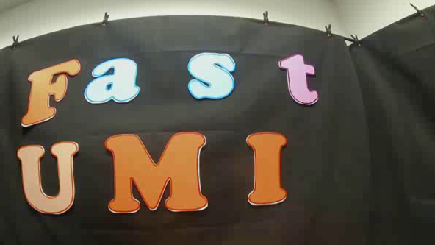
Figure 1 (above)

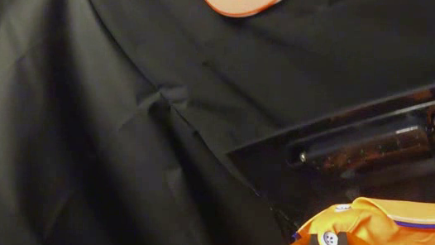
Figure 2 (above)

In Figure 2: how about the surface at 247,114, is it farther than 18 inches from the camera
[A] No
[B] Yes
[B]
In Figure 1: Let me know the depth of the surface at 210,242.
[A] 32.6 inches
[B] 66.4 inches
[A]
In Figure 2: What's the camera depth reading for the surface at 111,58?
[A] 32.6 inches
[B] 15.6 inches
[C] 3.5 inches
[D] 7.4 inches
[A]
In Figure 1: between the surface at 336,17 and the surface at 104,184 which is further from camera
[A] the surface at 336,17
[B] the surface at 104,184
[A]
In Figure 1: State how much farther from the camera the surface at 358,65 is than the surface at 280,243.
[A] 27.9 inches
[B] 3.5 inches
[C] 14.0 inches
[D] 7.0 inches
[C]
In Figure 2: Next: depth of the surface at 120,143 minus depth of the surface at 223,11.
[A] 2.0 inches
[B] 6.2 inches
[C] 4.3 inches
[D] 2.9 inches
[C]
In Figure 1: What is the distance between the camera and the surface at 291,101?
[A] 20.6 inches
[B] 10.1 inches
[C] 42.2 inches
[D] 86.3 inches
[C]
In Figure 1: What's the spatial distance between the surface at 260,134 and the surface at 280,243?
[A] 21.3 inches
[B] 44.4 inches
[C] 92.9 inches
[A]
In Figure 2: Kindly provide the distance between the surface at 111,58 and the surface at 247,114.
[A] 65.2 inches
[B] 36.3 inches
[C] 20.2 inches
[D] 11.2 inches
[C]
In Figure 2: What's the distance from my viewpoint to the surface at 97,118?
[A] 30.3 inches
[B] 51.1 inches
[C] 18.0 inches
[A]
